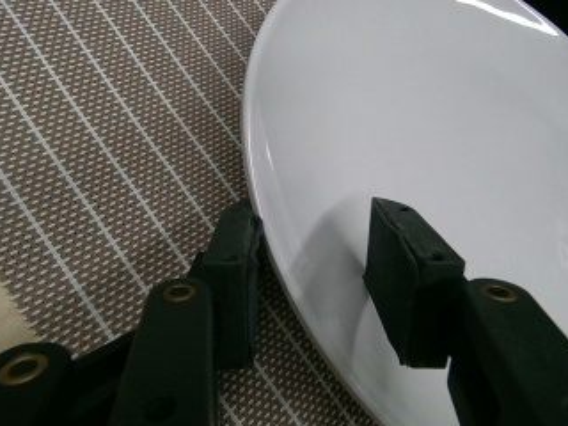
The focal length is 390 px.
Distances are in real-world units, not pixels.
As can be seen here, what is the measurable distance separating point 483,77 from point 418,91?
0.142 ft

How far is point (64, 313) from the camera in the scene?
92mm

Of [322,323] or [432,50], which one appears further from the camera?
[432,50]

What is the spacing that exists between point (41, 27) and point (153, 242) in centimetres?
7.6

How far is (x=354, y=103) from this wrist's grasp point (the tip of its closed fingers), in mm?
54

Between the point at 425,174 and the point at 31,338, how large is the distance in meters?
0.133

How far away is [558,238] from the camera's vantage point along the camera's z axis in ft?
0.538

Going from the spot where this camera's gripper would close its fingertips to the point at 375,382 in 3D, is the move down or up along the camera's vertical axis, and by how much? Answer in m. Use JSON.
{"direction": "down", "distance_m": 0.033}

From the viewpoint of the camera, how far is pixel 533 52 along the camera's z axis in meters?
0.190

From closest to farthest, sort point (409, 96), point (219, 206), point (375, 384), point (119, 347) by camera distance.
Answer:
point (119, 347)
point (375, 384)
point (219, 206)
point (409, 96)

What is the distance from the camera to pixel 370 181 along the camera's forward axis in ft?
0.412

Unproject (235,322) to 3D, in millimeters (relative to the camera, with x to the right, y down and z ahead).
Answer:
(-10, 21, 75)

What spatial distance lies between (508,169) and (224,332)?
15.1cm

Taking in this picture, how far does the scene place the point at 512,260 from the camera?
147 mm

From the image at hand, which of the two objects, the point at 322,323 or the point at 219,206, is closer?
the point at 322,323

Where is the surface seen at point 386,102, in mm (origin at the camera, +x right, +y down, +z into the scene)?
(40, -43, 150)

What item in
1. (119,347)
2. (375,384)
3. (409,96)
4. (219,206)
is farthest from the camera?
(409,96)

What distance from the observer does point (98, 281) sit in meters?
0.098

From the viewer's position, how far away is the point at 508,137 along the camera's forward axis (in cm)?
17.5

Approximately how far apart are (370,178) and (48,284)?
0.096 m

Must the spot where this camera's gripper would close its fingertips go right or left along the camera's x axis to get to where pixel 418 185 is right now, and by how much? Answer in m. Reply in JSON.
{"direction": "right", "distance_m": 0.039}

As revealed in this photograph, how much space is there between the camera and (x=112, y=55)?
123mm

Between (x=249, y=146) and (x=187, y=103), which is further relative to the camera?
(x=187, y=103)

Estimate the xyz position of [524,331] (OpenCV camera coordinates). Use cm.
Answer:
(3.7, 1.8, 5.9)

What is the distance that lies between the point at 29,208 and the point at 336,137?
0.090 metres

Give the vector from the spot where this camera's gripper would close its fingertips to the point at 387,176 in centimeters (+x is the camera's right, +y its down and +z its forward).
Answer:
(2.6, -1.9, 2.0)

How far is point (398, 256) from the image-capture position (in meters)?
0.080
